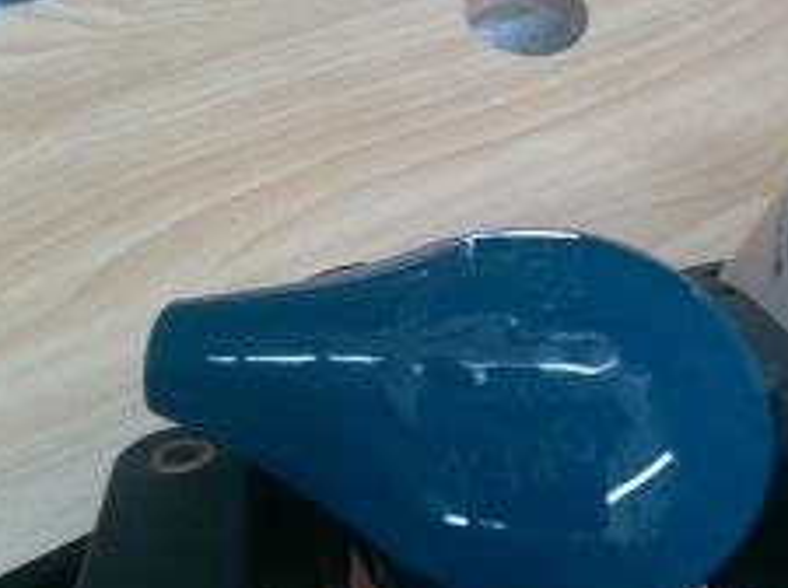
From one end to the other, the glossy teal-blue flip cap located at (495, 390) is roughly 5.2 centimeters.
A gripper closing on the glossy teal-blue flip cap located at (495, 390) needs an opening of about 3.6 centimeters.
